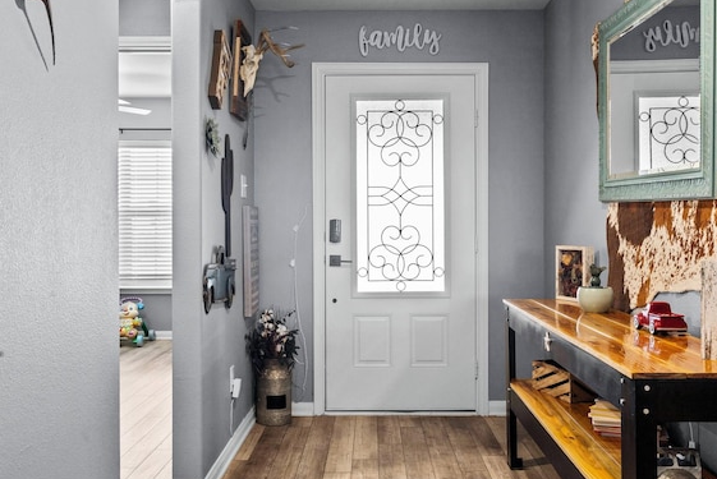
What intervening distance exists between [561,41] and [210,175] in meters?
2.16

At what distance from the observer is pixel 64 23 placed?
5.02 feet

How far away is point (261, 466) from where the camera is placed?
10.9ft

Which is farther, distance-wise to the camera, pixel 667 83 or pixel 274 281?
pixel 274 281

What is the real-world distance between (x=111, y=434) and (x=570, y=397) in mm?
1941

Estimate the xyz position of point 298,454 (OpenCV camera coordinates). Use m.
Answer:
(-0.32, 1.13, 3.53)

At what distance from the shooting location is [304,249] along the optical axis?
425 centimetres

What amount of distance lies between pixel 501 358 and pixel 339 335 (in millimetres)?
1042

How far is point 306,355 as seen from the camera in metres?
4.27

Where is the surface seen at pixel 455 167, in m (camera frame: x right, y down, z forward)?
(0.61, -0.45, 4.20)

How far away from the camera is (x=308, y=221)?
424 centimetres

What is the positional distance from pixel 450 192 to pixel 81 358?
2923 mm

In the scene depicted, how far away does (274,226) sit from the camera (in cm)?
424

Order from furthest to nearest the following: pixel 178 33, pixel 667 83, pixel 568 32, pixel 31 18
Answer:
1. pixel 568 32
2. pixel 178 33
3. pixel 667 83
4. pixel 31 18

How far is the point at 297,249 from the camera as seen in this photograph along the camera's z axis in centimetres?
425

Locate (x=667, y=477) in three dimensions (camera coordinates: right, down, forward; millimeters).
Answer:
(865, 664, 1863)

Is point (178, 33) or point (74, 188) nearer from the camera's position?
point (74, 188)

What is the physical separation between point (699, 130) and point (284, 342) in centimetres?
255

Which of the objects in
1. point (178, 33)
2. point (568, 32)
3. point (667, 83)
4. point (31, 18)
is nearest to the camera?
point (31, 18)

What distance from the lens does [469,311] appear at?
13.9ft

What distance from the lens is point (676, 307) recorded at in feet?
7.87

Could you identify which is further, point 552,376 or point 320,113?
point 320,113

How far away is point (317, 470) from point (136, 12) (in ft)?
8.80
